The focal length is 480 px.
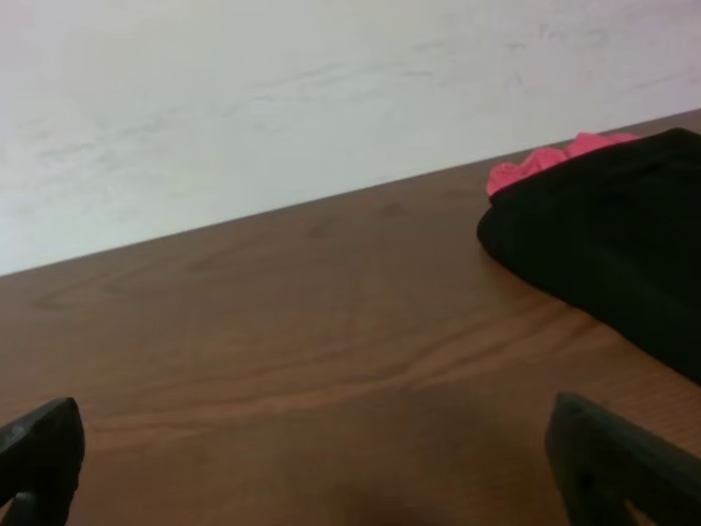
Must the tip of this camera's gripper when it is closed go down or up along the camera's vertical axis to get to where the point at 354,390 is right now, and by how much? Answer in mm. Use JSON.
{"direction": "down", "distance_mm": 53}

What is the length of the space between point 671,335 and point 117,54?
0.547 meters

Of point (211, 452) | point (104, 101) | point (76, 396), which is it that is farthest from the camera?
point (104, 101)

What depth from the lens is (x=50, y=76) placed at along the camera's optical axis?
1.585 feet

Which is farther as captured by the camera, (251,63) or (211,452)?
(251,63)

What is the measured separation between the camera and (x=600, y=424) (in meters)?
0.082

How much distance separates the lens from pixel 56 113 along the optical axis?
503 mm

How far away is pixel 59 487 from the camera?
0.085 m

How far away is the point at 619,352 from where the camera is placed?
1.043 feet

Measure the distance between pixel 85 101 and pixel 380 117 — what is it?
33.4 cm

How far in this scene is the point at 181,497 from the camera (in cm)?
27.7

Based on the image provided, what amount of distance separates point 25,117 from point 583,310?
1.925ft

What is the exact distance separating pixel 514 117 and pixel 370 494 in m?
0.480

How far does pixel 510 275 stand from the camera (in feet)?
1.335

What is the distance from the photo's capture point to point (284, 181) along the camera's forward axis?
58.3cm

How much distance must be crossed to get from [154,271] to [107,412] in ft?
0.691

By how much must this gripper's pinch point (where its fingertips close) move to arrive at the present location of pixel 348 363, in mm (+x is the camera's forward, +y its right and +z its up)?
(256, 6, -39)

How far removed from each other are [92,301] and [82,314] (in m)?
0.021

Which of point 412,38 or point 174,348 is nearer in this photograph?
point 174,348

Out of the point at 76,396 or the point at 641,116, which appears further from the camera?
the point at 641,116

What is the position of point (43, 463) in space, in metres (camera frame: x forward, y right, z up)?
(0.080, -0.055, -0.036)

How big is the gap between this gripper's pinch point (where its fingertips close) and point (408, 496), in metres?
0.191

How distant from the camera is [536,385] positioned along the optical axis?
1.007 ft

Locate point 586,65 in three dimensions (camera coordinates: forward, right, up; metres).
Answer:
(0.563, 0.269, 0.227)

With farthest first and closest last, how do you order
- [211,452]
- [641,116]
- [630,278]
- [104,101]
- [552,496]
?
[641,116] > [104,101] > [630,278] > [211,452] > [552,496]

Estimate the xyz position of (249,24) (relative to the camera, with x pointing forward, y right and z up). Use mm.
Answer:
(486, -107, 251)

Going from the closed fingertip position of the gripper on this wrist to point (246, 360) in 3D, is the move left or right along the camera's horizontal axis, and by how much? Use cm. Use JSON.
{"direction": "left", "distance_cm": 7.5}
